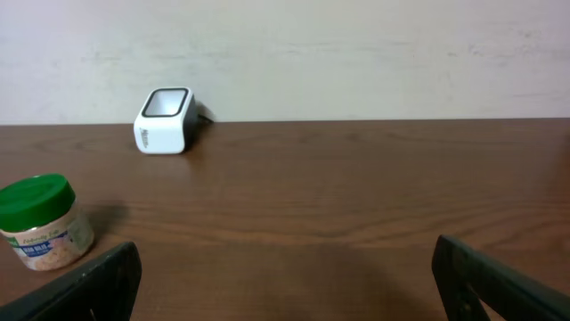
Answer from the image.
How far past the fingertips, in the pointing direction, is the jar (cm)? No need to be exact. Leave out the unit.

15

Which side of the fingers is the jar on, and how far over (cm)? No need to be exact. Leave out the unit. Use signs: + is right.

-23

